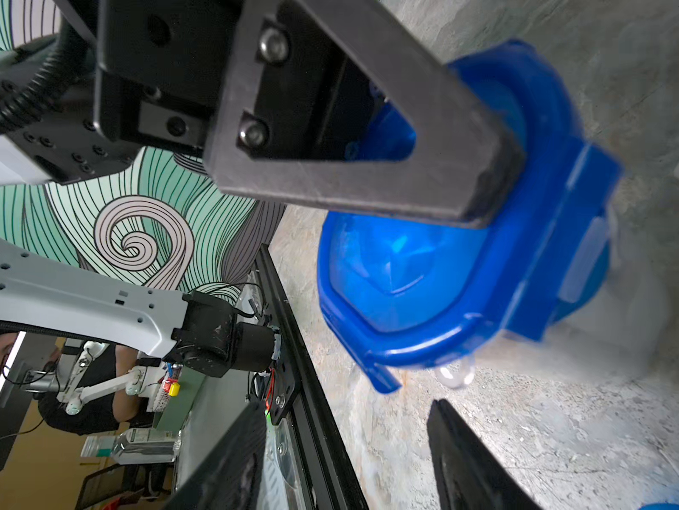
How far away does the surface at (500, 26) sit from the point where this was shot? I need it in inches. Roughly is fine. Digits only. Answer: 11
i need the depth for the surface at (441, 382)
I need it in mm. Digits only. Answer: 204
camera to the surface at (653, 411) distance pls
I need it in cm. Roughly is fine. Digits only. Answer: 13
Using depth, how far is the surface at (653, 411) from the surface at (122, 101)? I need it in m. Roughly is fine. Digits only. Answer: 0.24
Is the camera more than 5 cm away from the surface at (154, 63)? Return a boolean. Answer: True
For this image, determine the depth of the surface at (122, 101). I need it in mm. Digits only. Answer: 85
